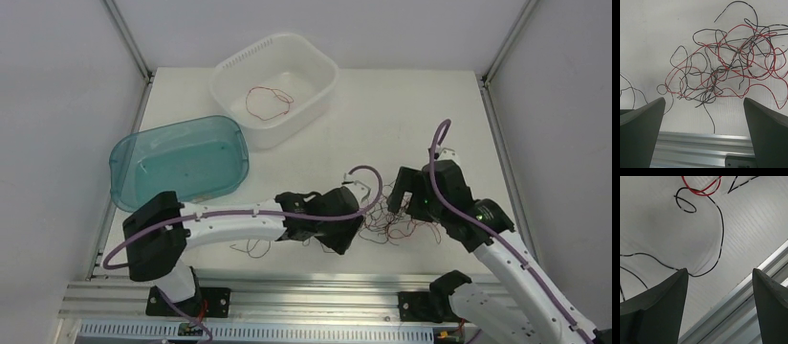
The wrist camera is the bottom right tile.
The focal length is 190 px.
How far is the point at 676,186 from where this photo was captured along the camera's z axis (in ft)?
0.595

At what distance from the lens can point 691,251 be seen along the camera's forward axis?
0.208 m

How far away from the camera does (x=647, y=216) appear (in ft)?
0.626

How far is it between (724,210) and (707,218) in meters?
0.020

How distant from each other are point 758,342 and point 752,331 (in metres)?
0.023

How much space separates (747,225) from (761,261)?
0.048 m

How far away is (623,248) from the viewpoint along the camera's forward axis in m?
0.201

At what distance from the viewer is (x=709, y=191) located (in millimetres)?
185

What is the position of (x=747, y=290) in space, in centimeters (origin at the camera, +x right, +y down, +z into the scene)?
(5.3, 3.8, 23.2)

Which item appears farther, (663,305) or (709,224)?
(709,224)

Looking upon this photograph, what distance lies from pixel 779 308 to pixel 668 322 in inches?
2.17

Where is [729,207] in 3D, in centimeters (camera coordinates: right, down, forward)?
(2.5, -5.5, 19.2)

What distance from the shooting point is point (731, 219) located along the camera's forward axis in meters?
0.197

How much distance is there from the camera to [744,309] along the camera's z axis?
0.244 m

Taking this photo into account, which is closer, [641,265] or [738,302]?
[641,265]

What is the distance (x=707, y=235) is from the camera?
0.202 metres

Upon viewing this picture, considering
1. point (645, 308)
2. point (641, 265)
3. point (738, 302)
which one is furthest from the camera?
point (738, 302)

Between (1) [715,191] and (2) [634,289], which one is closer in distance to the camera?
(1) [715,191]

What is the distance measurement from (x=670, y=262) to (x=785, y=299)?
0.487 feet

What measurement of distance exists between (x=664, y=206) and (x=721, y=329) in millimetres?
172

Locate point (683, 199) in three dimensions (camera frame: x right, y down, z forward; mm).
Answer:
(-22, -60, 186)

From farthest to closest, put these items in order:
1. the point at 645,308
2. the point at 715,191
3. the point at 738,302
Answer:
the point at 738,302 → the point at 715,191 → the point at 645,308

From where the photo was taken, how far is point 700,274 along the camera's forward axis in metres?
0.219
